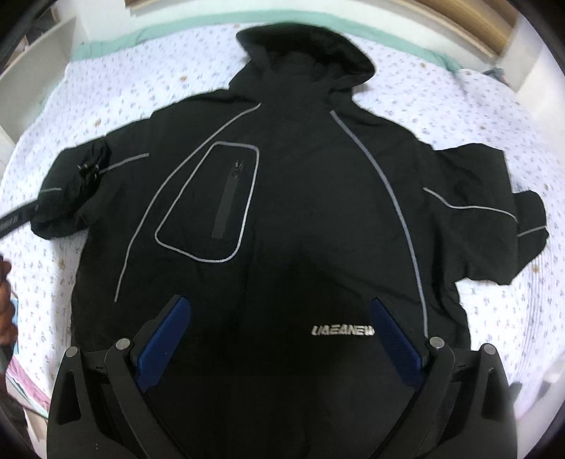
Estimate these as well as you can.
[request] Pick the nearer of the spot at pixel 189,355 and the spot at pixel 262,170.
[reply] The spot at pixel 189,355.
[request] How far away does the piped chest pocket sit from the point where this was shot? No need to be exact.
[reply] Roughly 251 mm.
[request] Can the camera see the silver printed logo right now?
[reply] Yes.
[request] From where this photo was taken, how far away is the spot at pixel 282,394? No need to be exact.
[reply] Roughly 169 mm.
